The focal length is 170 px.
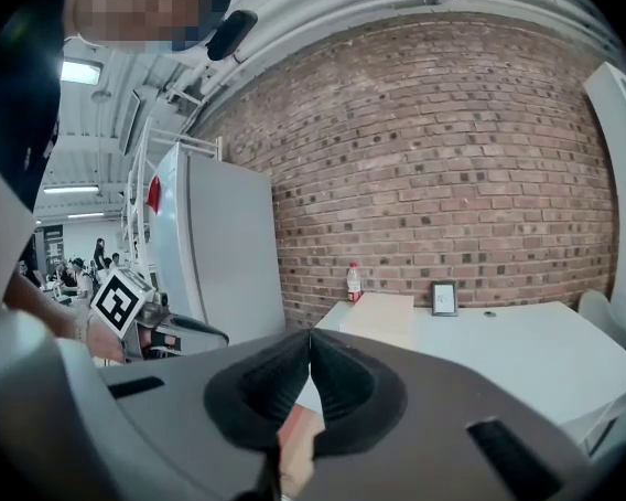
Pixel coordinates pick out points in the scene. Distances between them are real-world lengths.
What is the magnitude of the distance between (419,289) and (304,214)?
0.71m

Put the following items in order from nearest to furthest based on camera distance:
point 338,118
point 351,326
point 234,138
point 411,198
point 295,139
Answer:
point 351,326
point 411,198
point 338,118
point 295,139
point 234,138

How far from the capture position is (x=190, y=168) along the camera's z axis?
507mm

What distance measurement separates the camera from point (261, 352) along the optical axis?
0.08 m

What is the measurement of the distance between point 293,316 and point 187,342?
95.4 cm

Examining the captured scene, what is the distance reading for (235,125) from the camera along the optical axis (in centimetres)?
111.8

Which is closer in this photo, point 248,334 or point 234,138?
point 248,334

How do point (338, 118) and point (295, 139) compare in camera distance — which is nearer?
point (338, 118)

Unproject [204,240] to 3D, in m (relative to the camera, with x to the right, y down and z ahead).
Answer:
(-0.426, -0.040, 0.582)

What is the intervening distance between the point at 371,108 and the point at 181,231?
3.352ft

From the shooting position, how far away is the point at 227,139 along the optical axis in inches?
46.40

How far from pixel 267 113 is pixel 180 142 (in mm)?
785

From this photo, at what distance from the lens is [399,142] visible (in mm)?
642

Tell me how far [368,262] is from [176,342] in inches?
30.74

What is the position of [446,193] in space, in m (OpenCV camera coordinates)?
(0.583, -0.244, 0.587)

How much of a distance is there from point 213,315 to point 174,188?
1.684 ft

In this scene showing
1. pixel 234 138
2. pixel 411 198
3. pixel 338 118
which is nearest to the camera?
pixel 411 198

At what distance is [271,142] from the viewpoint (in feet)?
3.17

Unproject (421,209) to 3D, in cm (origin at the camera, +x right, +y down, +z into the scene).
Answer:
(48.3, -18.2, 65.1)

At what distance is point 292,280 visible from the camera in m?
1.03

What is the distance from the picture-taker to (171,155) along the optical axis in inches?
18.50

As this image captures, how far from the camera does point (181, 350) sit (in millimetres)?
165

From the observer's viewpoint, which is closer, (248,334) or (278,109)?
(248,334)
